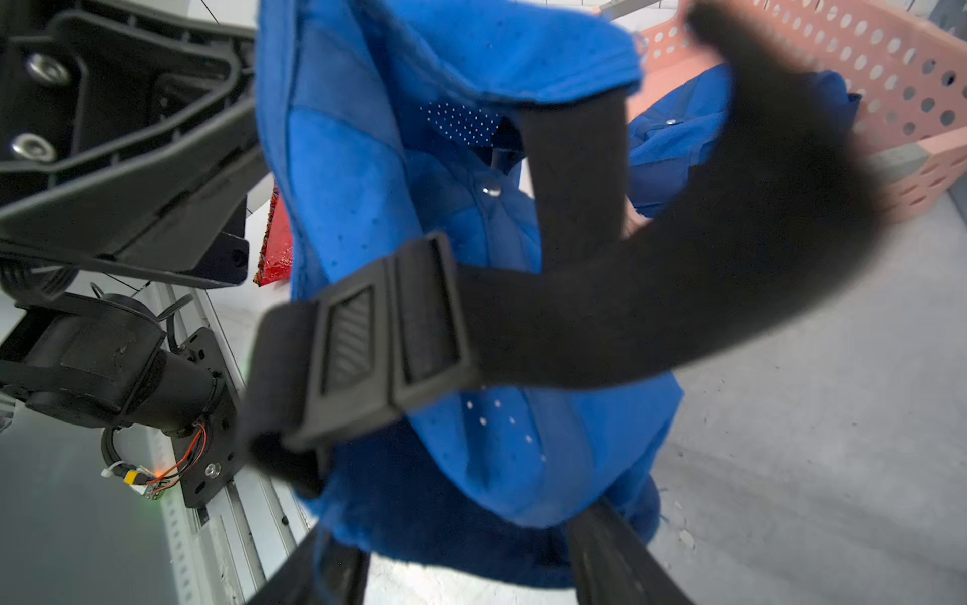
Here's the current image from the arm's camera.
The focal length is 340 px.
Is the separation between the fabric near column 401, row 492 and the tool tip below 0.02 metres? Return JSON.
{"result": false}
